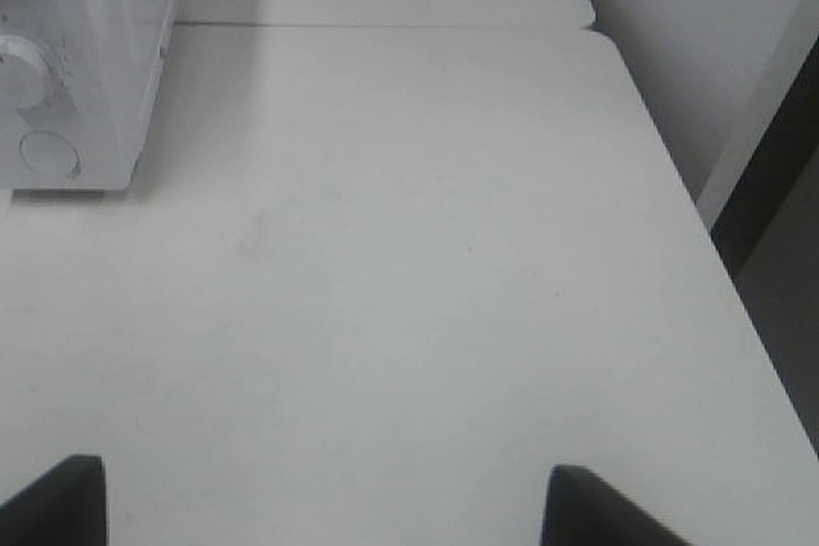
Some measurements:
### Estimate the sideways and vertical offset of the round button at pixel [14, 69] from the gripper's line of sight. In inches, please. A rough figure will do. Count right and up as positive.
[-7, +2]

### fingertips to the round button at pixel [14, 69], forward component along the tool axis only in inches? A rough figure will do.
14

